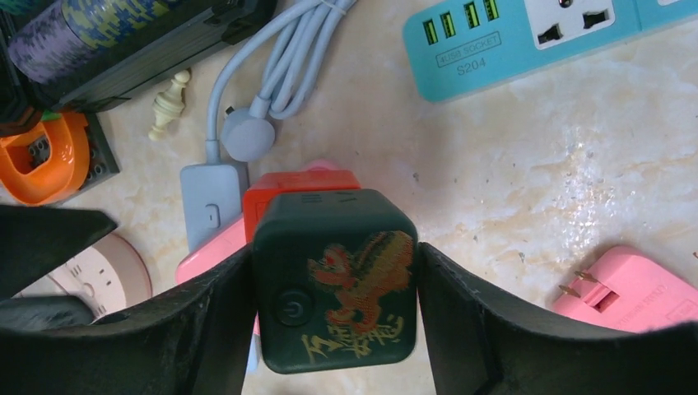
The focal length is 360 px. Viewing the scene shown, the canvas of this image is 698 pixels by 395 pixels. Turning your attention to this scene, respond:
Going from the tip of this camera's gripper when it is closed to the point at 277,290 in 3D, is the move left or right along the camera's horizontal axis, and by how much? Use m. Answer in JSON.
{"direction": "left", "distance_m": 0.019}

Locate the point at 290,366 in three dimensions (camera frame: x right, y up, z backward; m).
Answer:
(-0.020, -0.057, -0.122)

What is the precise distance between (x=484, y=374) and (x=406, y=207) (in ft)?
0.57

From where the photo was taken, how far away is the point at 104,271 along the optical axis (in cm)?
32.8

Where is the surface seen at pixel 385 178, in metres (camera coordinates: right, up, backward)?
(0.025, 0.015, -0.248)

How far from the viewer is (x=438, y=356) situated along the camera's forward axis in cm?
11.1

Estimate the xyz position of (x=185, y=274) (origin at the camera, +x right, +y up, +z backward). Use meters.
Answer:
(-0.115, -0.052, -0.249)

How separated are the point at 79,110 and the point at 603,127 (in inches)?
14.59

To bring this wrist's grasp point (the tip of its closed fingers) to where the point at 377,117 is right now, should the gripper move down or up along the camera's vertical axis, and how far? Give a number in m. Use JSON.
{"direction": "up", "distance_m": 0.076}

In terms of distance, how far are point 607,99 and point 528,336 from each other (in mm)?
194

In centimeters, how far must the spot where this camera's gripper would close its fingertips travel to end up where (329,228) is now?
3.6

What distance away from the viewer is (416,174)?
240mm

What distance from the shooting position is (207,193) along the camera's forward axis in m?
0.26

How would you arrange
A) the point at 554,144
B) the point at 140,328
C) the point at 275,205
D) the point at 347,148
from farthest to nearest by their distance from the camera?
1. the point at 347,148
2. the point at 554,144
3. the point at 275,205
4. the point at 140,328

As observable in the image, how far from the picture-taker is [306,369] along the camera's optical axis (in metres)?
0.12

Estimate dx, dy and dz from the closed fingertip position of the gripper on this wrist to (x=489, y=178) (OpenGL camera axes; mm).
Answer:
(93, 34, -76)

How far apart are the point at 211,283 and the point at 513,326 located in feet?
0.24

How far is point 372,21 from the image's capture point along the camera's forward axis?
9.02 inches

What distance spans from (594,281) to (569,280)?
2.1 cm

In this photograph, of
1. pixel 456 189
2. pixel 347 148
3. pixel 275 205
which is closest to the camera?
pixel 275 205

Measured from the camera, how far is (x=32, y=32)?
235mm

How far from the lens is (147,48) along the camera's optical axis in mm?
222

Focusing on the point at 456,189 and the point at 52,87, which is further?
the point at 52,87

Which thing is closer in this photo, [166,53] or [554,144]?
[554,144]

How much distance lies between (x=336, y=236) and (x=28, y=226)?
0.545 ft

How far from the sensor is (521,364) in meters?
0.06

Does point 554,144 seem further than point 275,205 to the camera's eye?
Yes
